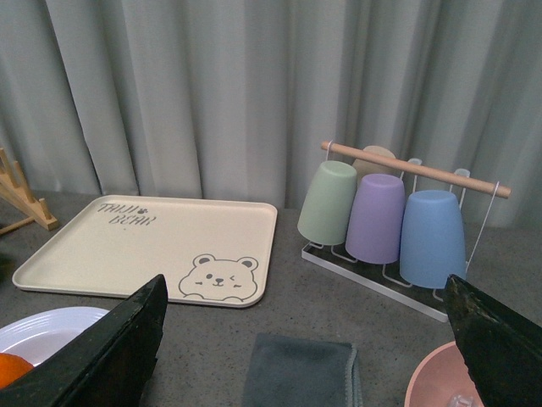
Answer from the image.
What distance separates the point at <478, 268> from the camera, in inches? Answer in a sentence.

The point at <478, 268> sits about 21.0 inches away.

Find the distance between the point at <454, 22> and the camera. Give it in inches. Tell me briefly.

Roughly 21.0 inches from the viewpoint.

Does the point at <203, 69> fall at a range of less than 10 inches from the camera? Yes or no?

No

Work out how far the point at <34, 29> is from the camera's viewpoint. Give it in inches. Tell me briefly.

Approximately 22.0 inches.

